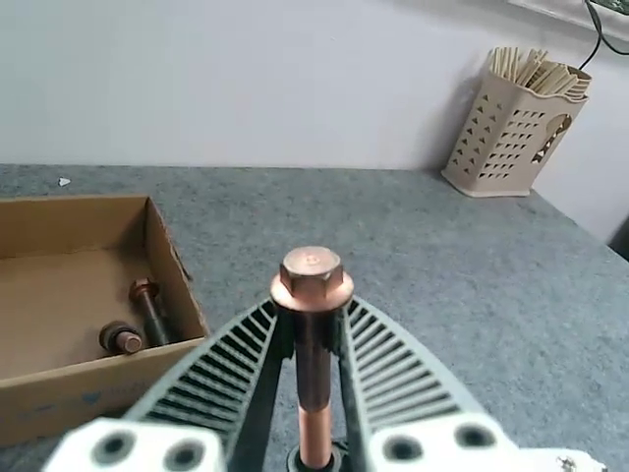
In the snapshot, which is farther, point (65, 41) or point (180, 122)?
point (180, 122)

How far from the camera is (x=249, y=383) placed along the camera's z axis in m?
0.094

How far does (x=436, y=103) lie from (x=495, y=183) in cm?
16.0

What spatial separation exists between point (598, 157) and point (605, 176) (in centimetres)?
9.6

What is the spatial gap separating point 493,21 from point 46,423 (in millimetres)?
621

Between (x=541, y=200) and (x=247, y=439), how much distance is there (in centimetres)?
74.3

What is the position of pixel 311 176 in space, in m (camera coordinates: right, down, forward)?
(-0.003, -0.076, 0.553)

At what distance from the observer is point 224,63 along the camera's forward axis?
17.27 inches

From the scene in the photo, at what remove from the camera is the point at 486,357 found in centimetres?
37.4

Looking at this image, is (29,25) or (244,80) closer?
(29,25)

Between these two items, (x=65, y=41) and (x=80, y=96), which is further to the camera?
(x=80, y=96)

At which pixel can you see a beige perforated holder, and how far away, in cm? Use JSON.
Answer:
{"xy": [516, 128], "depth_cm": 61.2}

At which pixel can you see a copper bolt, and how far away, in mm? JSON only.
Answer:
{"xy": [313, 285], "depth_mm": 113}

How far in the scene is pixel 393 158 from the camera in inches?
24.93

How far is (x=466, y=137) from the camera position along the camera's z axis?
2.132 feet

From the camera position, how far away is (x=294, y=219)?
18.14 inches

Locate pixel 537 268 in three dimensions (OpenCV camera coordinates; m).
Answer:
(0.264, 0.038, 0.526)

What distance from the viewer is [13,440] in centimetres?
21.8

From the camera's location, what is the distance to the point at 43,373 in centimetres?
20.3
